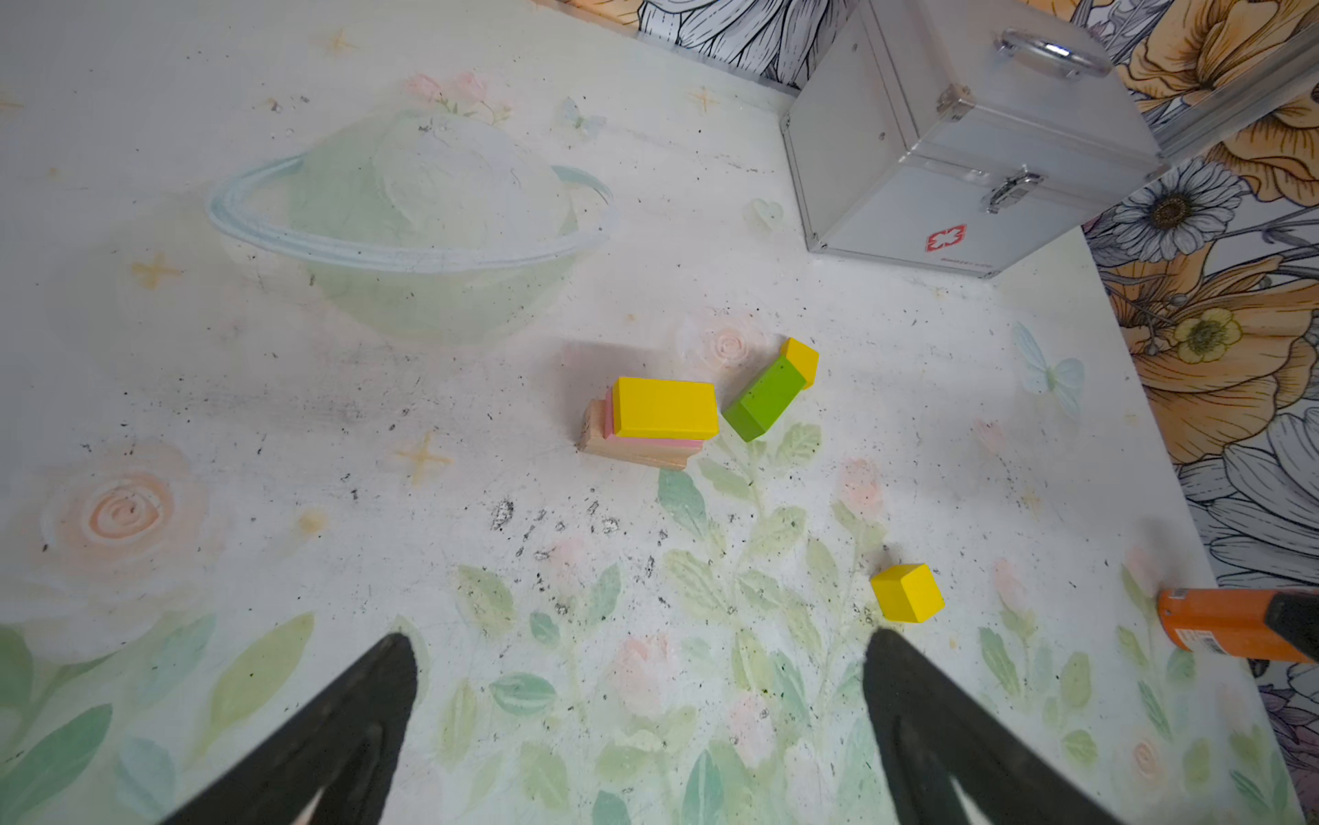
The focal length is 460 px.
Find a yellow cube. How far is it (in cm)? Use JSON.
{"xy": [909, 594], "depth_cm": 33.0}
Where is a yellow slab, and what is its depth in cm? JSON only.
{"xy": [657, 408], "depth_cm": 26.6}
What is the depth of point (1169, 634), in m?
0.439
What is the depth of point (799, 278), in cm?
44.1
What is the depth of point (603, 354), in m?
0.350
